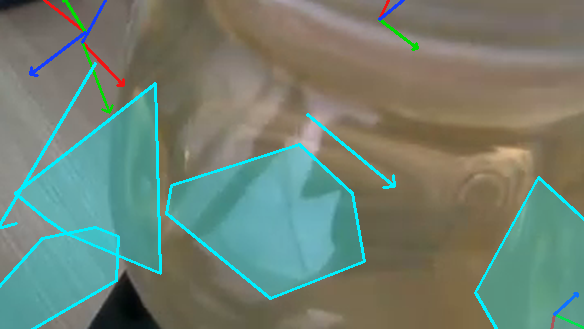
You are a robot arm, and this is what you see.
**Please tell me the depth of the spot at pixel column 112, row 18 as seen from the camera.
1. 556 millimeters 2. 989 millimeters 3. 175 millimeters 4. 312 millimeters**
1.

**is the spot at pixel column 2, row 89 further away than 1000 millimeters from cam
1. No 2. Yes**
1.

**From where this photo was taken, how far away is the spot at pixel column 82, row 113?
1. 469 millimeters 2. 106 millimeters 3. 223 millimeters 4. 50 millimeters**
1.

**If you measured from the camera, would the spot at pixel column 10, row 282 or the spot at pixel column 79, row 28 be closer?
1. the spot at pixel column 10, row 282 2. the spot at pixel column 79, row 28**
1.

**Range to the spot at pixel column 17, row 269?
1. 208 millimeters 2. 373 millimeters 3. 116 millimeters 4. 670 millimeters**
2.

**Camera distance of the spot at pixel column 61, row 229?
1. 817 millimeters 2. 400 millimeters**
2.

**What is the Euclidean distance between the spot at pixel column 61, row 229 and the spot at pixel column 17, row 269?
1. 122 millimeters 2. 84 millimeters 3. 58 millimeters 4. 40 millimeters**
4.

